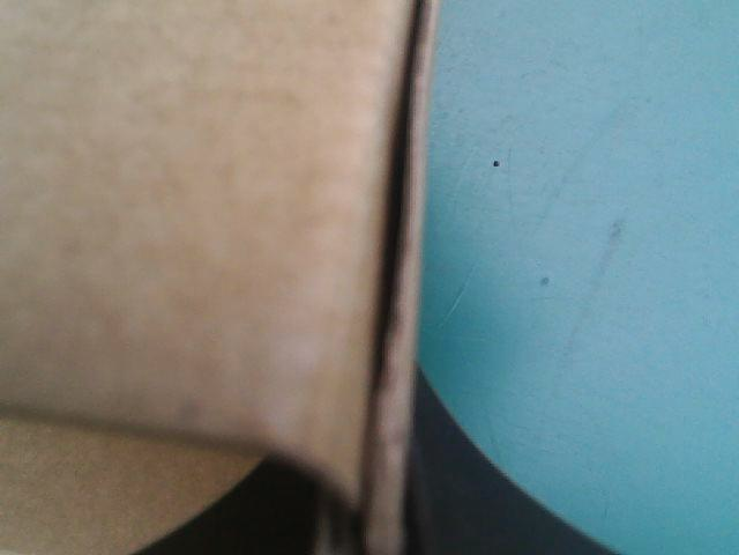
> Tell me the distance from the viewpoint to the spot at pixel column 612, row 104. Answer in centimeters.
Roughly 26.0 centimeters.
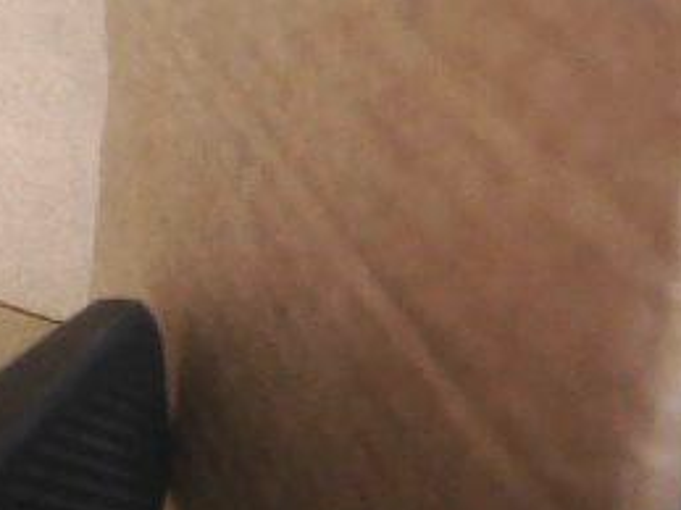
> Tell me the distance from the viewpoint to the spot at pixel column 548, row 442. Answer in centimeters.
Roughly 7.1 centimeters.
